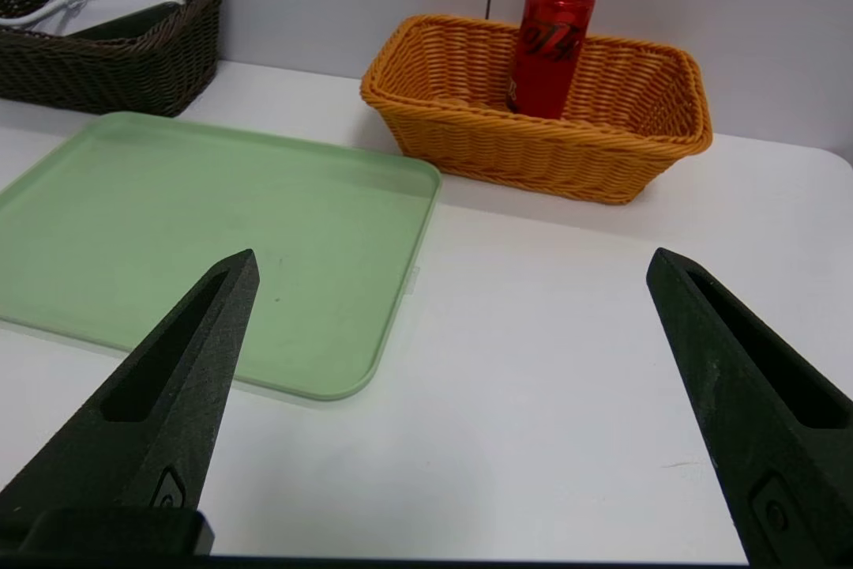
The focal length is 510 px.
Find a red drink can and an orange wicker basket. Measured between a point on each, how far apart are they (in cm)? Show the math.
Red drink can: pixel (551, 52), depth ~ 43.1 cm
Orange wicker basket: pixel (590, 156), depth ~ 42.6 cm
Difference across the image ~ 9.5 cm
Depth difference = 43.1 - 42.6 = 0.5 cm
Straight-line distance = sqrt(difference across the image**2 + depth difference**2) = sqrt(9.5**2 + 0.5**2) = 9.5 cm
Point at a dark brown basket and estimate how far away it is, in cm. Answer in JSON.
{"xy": [144, 73], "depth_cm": 50.1}
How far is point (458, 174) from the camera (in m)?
0.500
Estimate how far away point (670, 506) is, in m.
0.297
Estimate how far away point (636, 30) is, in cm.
51.4
